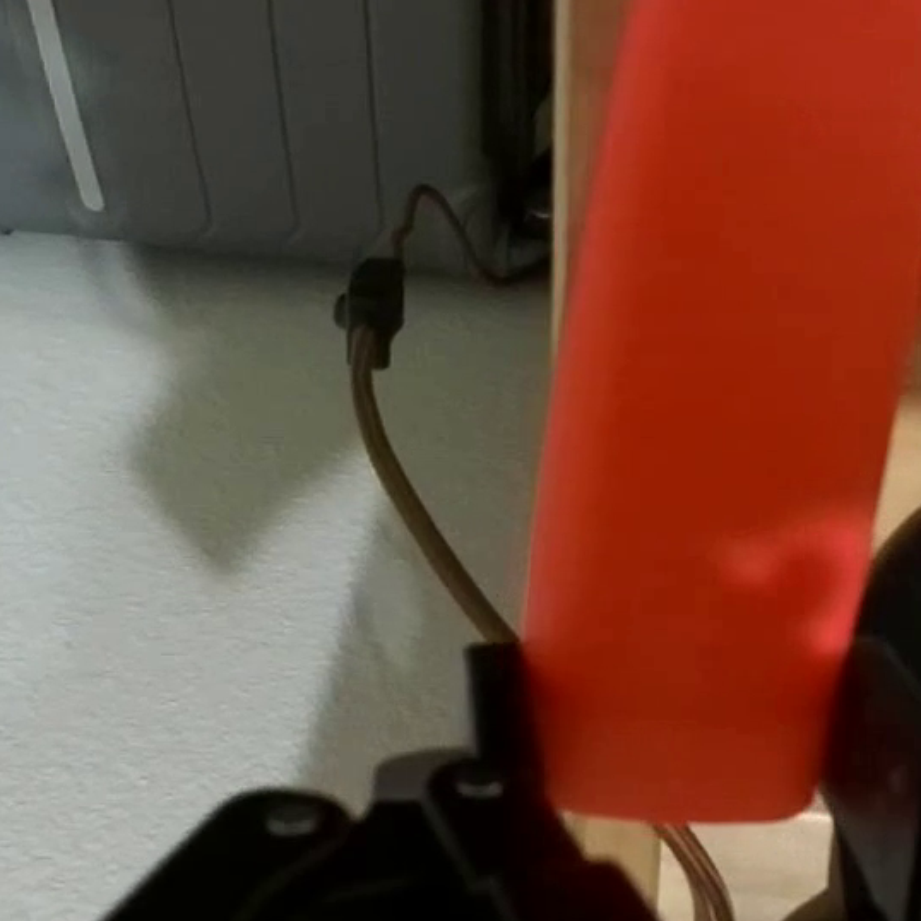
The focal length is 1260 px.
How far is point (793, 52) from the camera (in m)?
0.13
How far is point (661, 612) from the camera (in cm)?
15.5
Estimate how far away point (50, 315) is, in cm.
87.9
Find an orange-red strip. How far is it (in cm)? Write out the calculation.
Location: (731, 415)
Edge pixels: (562, 322), (893, 422)
Apparent size = sqrt((893 - 562)^2 + (422 - 322)^2) = 346 px
Physical size ≈ 4.0 cm
Distance = focal length * physical size / apparent size = 1260 * 4.0 / 346 = 14.6 cm
